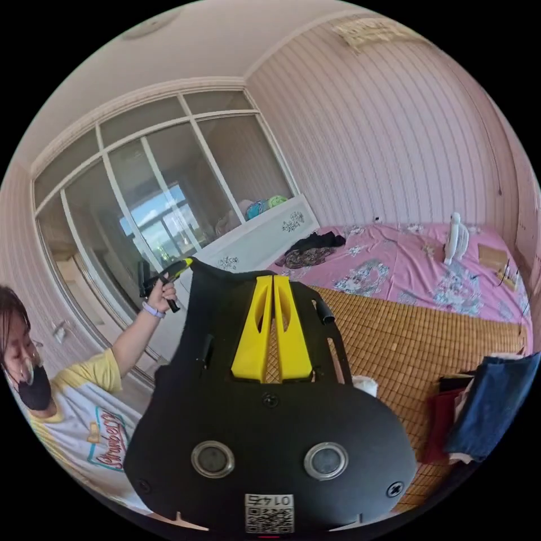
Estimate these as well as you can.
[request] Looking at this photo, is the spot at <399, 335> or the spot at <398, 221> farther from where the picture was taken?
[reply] My answer is the spot at <398, 221>.
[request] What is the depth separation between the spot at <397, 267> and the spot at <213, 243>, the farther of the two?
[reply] My estimate is 0.82 m.
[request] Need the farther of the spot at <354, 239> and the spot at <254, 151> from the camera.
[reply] The spot at <254, 151> is more distant.
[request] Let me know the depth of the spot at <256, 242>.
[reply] 2.44 m, roughly.
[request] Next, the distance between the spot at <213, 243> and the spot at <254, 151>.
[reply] Estimated: 2.08 m.
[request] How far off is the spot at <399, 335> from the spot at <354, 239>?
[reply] Straight line: 1.71 m.
